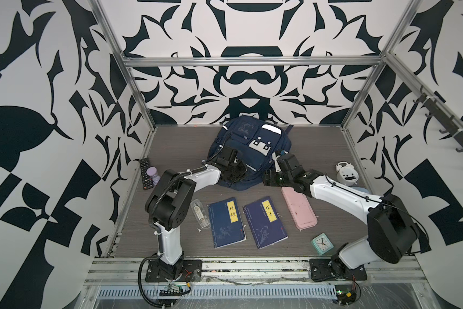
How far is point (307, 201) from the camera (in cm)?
90.9
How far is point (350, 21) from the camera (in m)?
0.843
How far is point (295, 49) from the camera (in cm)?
93.7
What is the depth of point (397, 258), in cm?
43.9
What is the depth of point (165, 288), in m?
0.723
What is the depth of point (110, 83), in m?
0.887
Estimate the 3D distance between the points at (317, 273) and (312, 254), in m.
0.064
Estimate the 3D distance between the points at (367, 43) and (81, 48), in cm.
115.4
